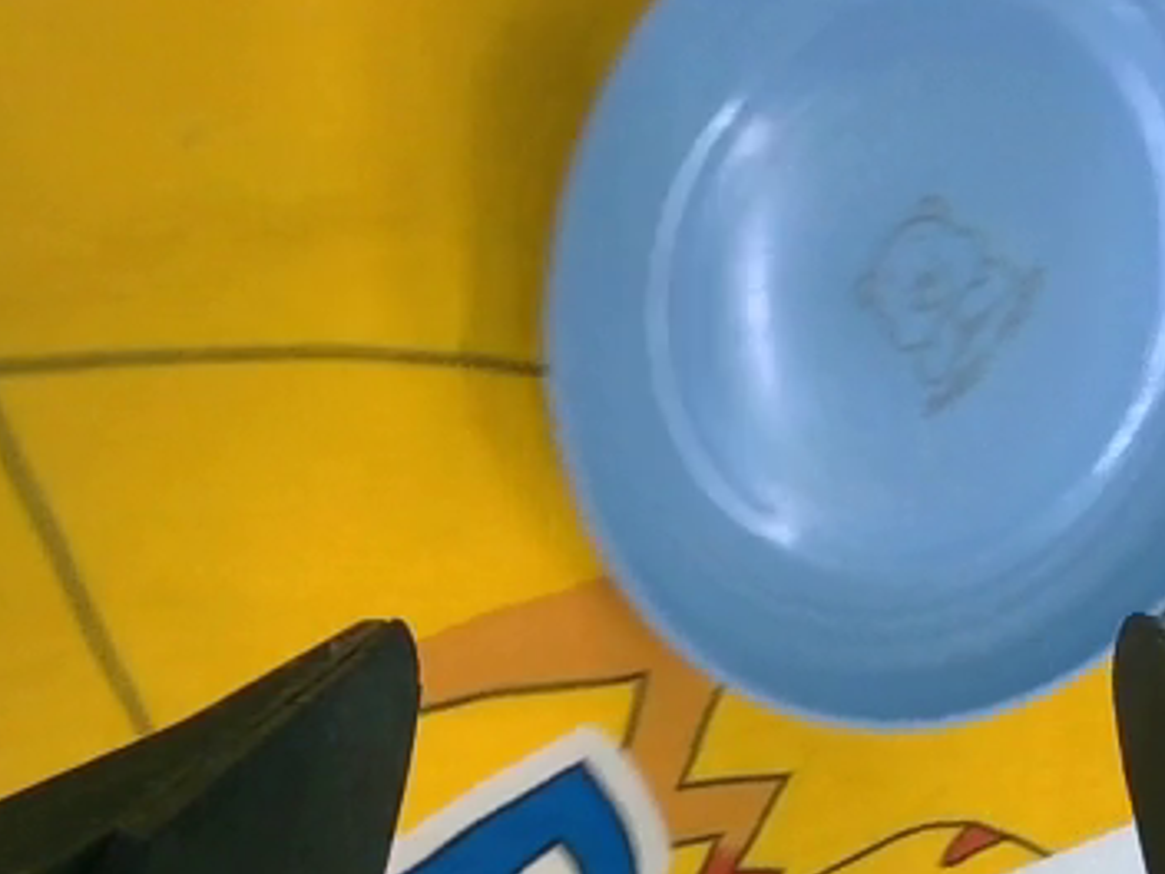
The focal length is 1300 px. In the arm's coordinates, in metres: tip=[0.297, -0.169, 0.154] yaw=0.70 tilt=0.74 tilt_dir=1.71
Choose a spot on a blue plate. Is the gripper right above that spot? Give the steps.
Blue plate: at (928, 316)
Spot straight below the gripper: (481, 423)
Gap right in the picture ~ 0.107 m
Gap up in the picture ~ 0.016 m
Picture right, in the arm's axes = (cos(yaw), sin(yaw)) = (cos(0.70), sin(0.70)) = (0.765, 0.644)
Picture up, in the arm's axes = (-sin(yaw), cos(yaw)) = (-0.644, 0.765)
Move = gap right * picture right + gap up * picture up = 0.107 * (0.765, 0.644) + 0.016 * (-0.644, 0.765) = (0.072, 0.081) m
Goal = tip + move = (0.297, -0.169) + (0.072, 0.081) = (0.369, -0.088) m
Distance to move = sqrt(0.072**2 + 0.081**2) = 0.108 m
Lined up (within 0.02 m)? 0.108 >= 0.02, so no
